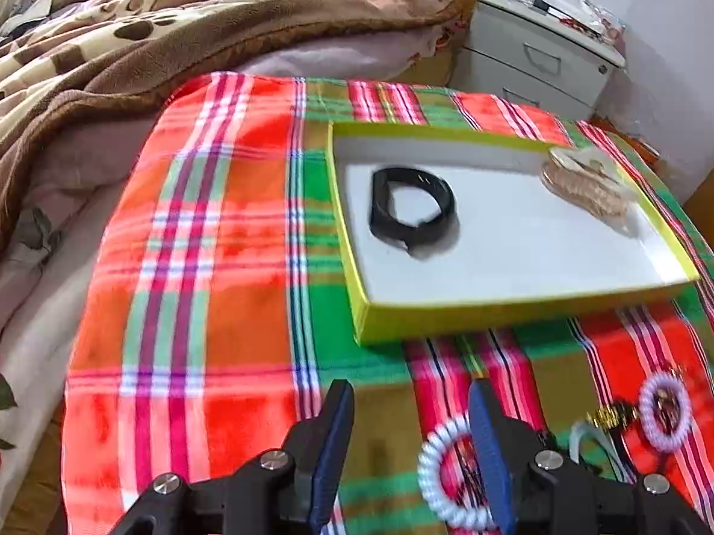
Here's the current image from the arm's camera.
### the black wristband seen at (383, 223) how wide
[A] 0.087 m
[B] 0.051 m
B

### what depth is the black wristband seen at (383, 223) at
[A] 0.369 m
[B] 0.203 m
B

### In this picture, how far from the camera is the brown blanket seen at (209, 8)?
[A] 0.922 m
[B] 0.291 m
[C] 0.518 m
C

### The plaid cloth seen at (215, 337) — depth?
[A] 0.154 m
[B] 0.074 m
A

